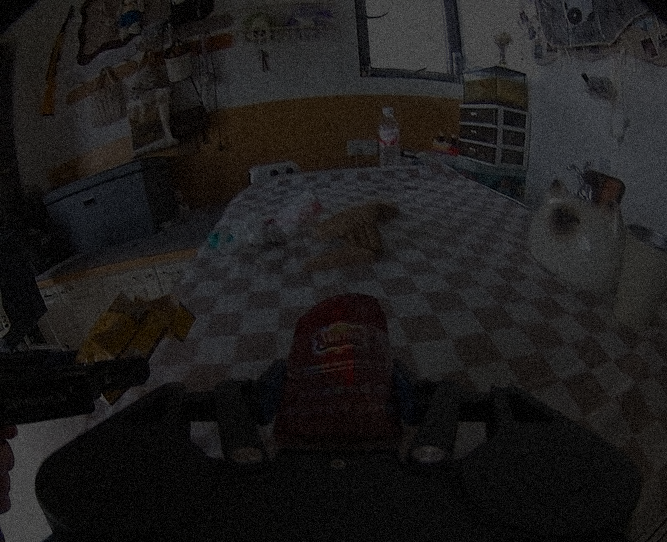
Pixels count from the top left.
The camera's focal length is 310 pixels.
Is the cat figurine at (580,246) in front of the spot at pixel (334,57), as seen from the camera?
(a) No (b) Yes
(b)
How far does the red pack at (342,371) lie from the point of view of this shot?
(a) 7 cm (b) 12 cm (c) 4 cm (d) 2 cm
(b)
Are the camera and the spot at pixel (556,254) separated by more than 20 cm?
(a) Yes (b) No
(a)
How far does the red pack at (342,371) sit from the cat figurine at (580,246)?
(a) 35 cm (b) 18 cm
(a)
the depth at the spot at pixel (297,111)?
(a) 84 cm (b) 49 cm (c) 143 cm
(c)
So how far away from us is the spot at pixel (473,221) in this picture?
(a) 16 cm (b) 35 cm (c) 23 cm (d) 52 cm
(d)
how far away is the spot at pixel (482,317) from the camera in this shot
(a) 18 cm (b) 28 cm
(b)
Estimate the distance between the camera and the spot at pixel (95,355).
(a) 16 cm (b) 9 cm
(a)
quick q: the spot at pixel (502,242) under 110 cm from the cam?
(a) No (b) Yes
(b)
